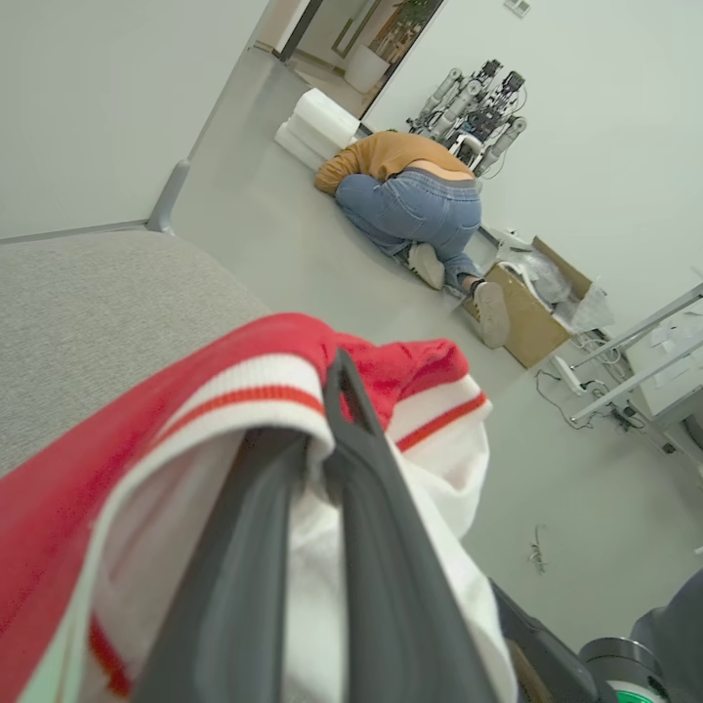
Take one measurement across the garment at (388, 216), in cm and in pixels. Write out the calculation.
Real size ≈ 56.3 cm
Edges: (339, 205), (471, 236)
Size in pixels = √((471 - 339)² + (236 - 205)²) = 136 px
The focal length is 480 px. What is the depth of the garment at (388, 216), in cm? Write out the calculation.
Depth = focal length · real size / size in pixels = 480 · 56.3 / 136 = 198.7 cm
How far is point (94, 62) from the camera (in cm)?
68.2
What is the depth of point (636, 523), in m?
1.62
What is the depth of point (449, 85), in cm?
287.1
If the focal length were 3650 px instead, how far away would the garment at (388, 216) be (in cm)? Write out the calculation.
Depth = focal length · real size / size in pixels = 3650 · 56.3 / 136 = 1511.0 cm
